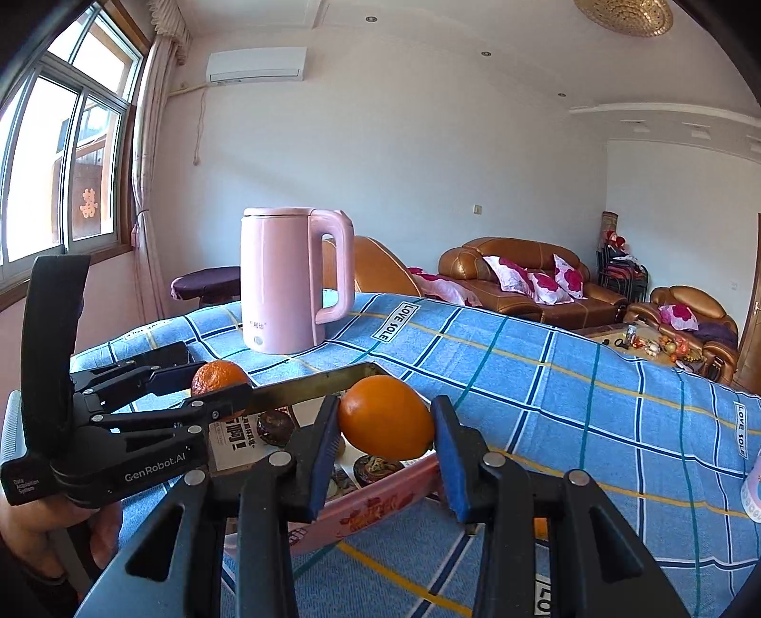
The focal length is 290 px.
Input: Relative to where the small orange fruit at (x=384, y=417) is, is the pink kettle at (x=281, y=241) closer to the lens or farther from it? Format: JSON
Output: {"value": "farther"}
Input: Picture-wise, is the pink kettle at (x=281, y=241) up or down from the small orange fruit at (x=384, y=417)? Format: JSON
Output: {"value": "up"}
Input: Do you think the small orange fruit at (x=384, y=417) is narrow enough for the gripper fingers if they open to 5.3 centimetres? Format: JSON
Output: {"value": true}
